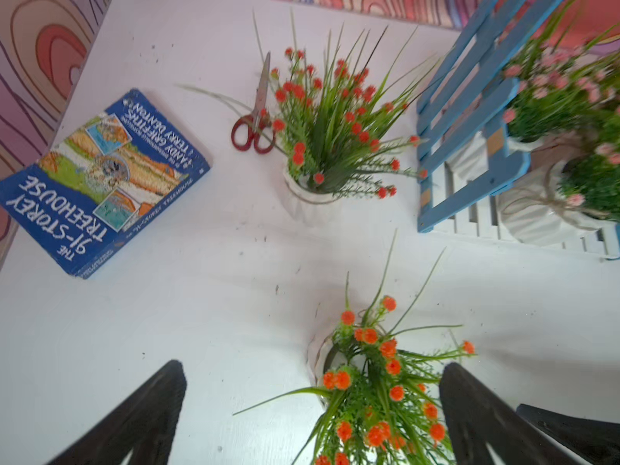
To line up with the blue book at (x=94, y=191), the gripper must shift left.
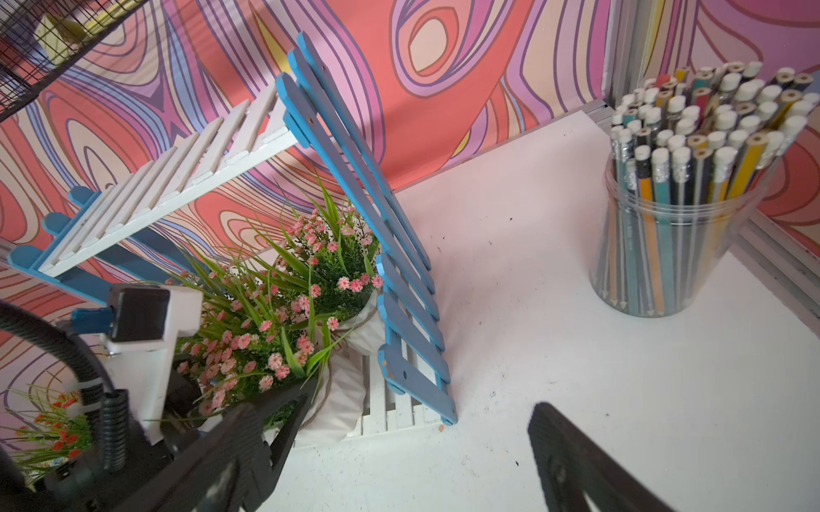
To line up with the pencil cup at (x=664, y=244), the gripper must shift right.
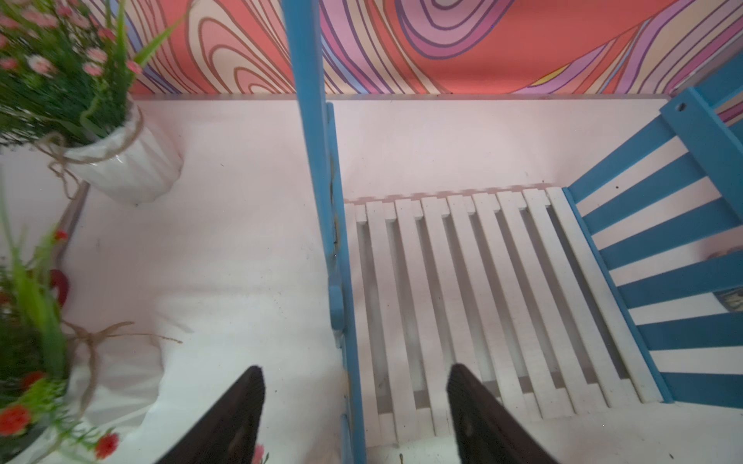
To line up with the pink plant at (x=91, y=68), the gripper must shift left.
